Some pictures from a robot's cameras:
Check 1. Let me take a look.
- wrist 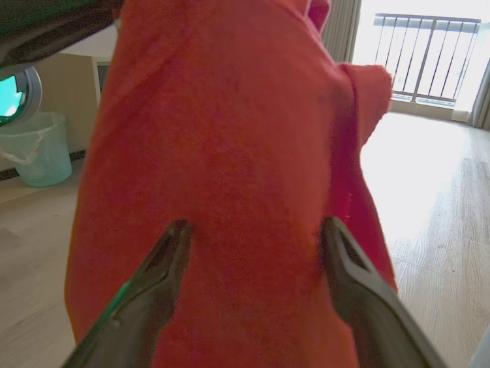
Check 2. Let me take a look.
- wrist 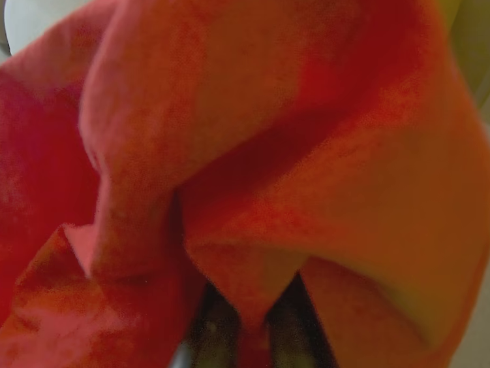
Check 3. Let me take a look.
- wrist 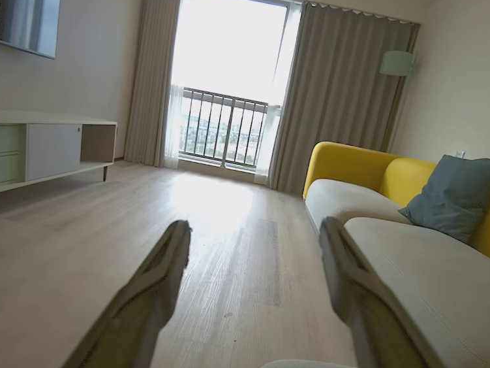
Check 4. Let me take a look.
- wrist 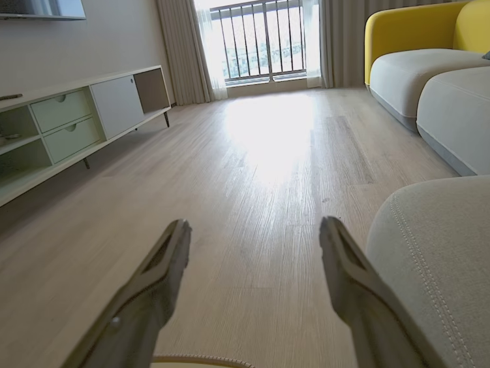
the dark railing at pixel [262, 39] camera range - 3.53 m
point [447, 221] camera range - 0.40 m
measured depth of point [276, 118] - 2.49 m
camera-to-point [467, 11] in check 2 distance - 0.84 m
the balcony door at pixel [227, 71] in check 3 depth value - 3.65 m
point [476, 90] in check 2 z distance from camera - 0.89 m
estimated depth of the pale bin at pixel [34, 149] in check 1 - 1.27 m
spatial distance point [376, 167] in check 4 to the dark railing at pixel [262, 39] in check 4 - 2.63 m
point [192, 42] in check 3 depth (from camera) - 3.61 m
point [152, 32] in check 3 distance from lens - 3.41 m
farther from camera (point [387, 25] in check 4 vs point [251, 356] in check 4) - point [387, 25] in check 4
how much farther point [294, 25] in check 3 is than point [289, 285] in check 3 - 1.95 m
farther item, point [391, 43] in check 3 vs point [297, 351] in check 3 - point [391, 43] in check 3
